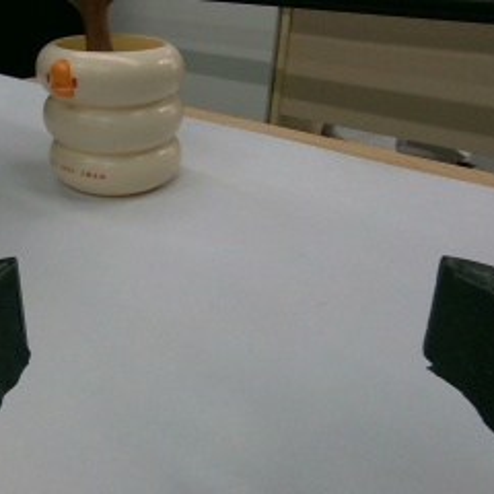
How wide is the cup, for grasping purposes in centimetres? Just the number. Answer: 9.7
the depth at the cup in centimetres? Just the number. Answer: 29.7
